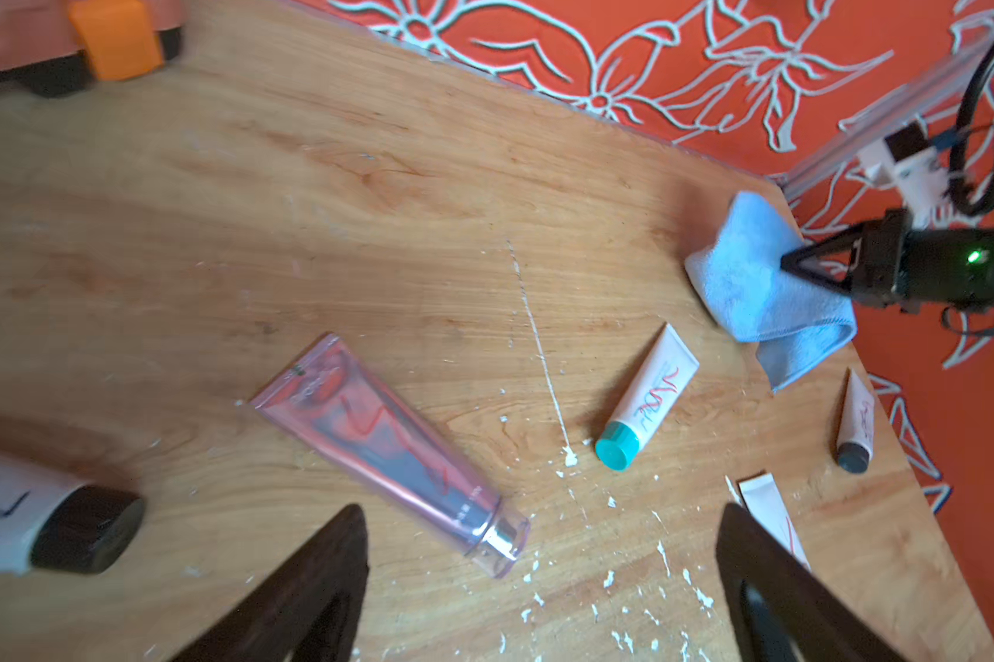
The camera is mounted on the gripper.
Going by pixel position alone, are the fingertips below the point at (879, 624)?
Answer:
No.
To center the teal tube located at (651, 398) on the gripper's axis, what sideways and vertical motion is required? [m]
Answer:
The in-plane displacement from the gripper axis to the teal tube located at (651, 398) amounts to 0.091 meters right and 0.119 meters down.
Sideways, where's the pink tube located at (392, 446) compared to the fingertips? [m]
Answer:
In the left-right direction, the pink tube located at (392, 446) is displaced from the claw by 0.080 meters left.
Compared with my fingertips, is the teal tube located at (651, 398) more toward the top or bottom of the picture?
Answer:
The teal tube located at (651, 398) is closer to the top edge than the fingertips.
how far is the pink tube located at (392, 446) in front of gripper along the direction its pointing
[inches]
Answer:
Looking down the gripper's axis, the fingertips are behind the pink tube located at (392, 446) by 3.8 inches.
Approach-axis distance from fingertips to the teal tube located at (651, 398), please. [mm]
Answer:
The fingertips would come level with the teal tube located at (651, 398) after a forward move of 188 millimeters.
